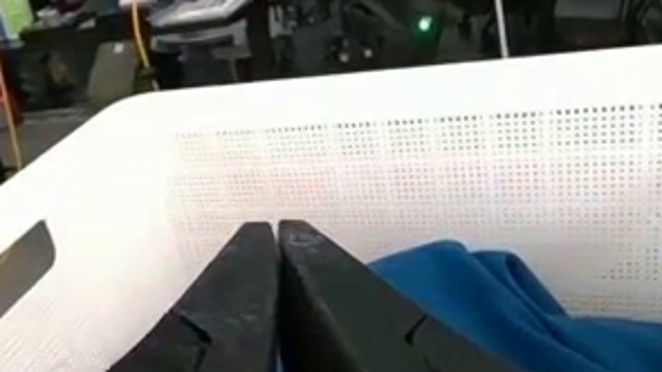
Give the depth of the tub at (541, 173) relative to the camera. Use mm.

391 millimetres

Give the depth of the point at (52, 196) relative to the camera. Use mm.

360 millimetres

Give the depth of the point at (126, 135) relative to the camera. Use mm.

421 millimetres

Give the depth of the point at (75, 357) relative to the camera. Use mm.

367 millimetres

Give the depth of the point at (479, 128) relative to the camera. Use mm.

389 millimetres

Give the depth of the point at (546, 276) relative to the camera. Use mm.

414 millimetres

